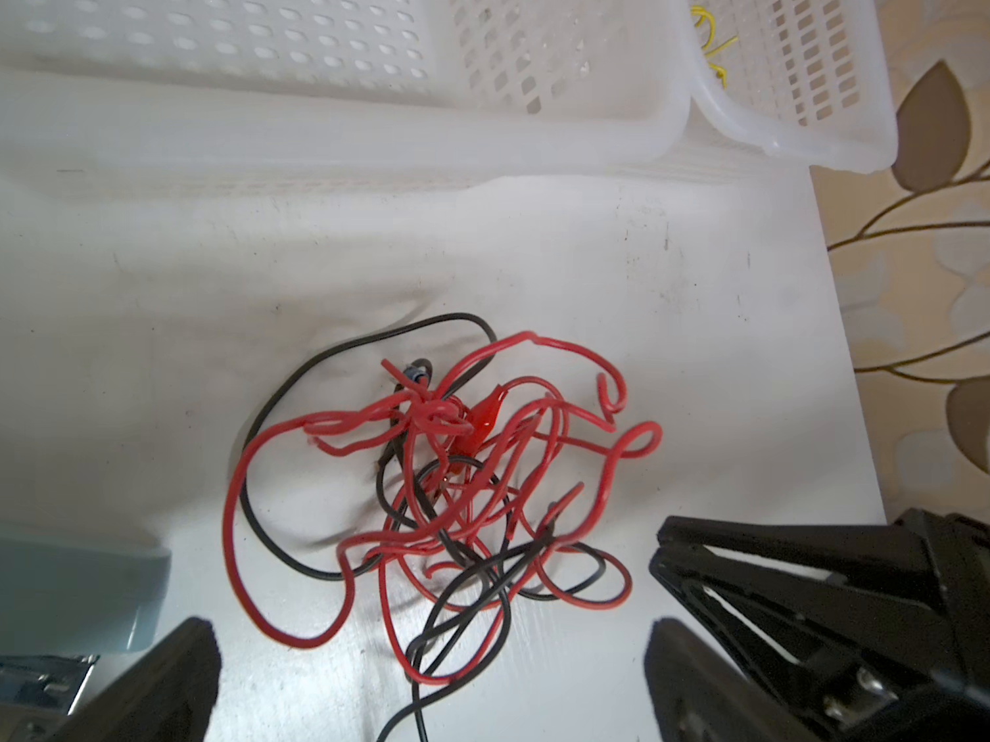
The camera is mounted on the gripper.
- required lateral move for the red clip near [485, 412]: right
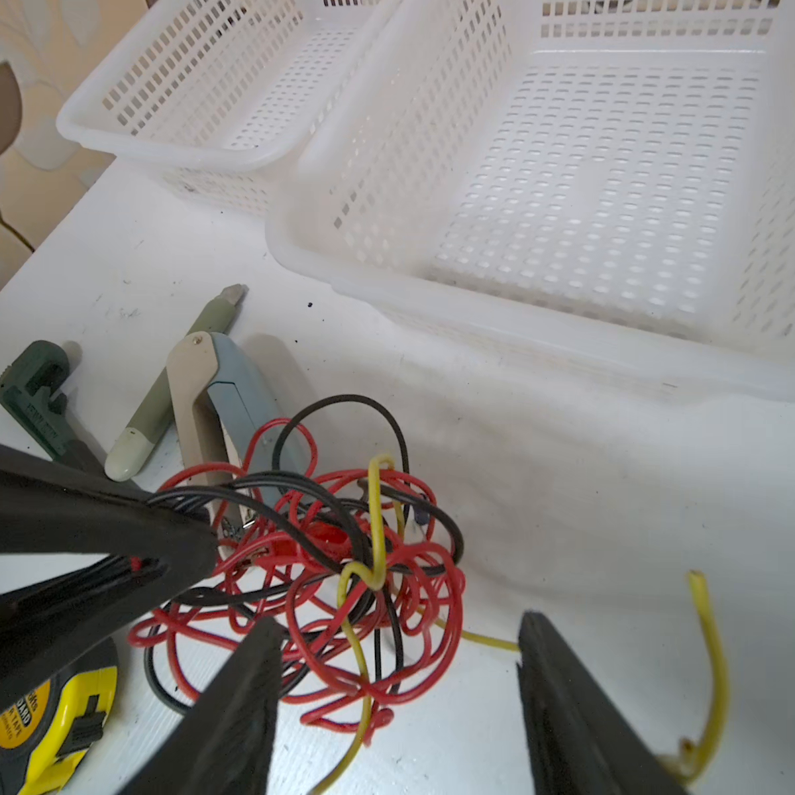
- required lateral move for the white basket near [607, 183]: right
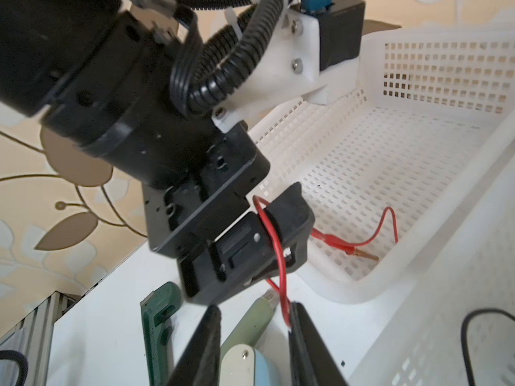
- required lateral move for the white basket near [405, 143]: right
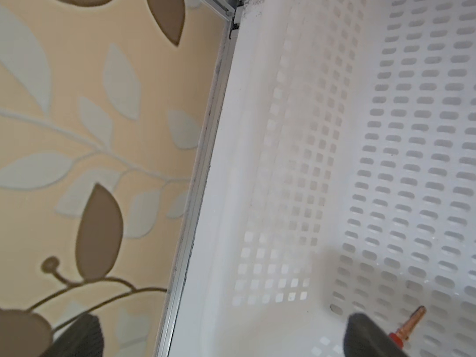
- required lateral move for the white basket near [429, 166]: right
